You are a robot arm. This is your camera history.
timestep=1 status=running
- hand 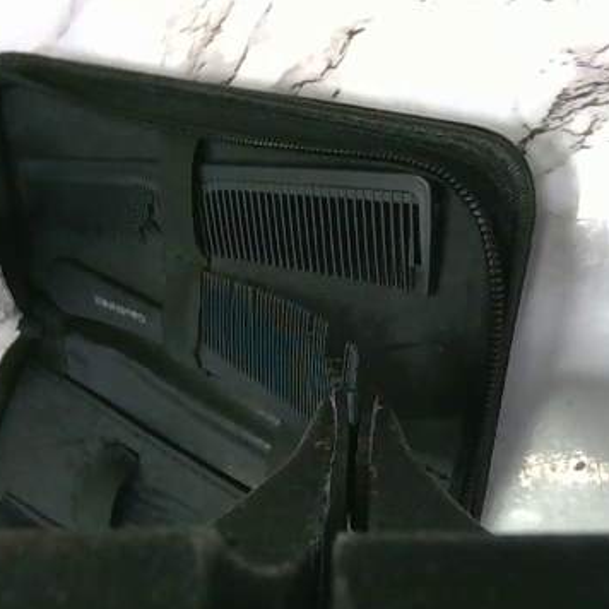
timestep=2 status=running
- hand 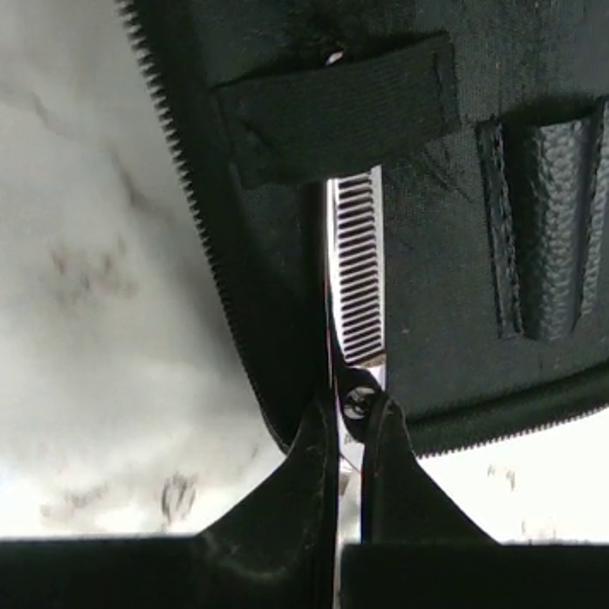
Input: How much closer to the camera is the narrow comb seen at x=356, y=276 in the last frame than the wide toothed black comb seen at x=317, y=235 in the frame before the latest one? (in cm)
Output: 4 cm.
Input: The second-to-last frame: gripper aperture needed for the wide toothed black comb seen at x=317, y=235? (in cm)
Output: 3 cm.
